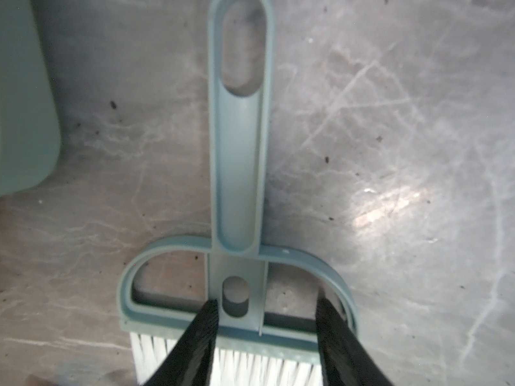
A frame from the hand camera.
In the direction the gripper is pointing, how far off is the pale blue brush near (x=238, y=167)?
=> 0.5 inches
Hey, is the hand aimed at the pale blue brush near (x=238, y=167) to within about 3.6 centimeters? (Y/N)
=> N
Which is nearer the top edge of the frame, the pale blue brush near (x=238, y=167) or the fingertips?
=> the pale blue brush near (x=238, y=167)
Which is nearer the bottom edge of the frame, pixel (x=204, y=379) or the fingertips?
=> pixel (x=204, y=379)
